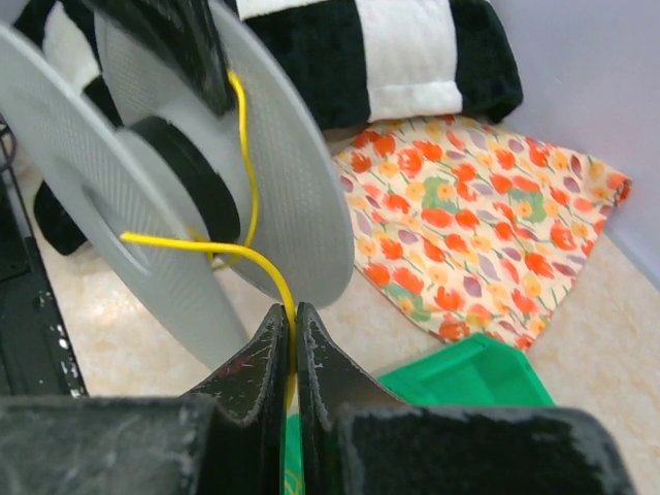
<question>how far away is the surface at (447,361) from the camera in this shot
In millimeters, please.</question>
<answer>It's roughly 483 mm from the lens.</answer>
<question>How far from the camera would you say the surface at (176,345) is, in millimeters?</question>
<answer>Depth: 481 mm.</answer>
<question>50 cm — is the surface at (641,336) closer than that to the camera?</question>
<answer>no</answer>
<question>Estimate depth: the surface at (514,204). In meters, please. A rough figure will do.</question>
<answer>The depth is 0.65 m.</answer>
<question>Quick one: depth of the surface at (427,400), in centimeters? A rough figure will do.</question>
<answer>Its depth is about 42 cm.</answer>
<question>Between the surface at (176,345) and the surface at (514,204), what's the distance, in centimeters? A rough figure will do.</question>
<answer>49 cm</answer>
